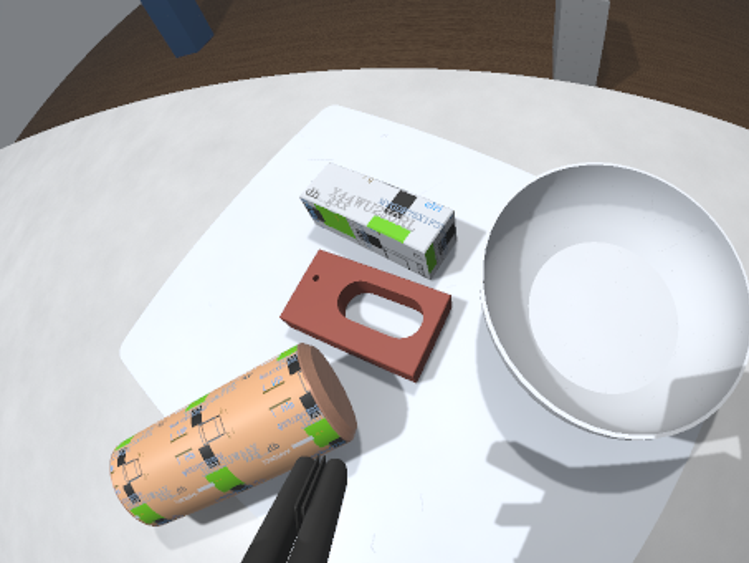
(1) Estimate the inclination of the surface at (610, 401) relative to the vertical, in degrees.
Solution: 56°
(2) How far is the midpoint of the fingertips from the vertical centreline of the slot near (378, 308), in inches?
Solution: 3.4 in
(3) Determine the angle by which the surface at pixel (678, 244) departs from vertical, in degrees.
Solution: 41°
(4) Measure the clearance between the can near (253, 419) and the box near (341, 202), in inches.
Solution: 2.7 in
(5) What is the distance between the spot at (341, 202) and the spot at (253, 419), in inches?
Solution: 5.1 in
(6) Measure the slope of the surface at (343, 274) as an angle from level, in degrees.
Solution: 0°
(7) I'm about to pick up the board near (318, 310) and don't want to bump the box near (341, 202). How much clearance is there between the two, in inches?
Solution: 0.4 in
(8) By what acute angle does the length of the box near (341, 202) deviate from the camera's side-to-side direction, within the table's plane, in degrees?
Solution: 35°
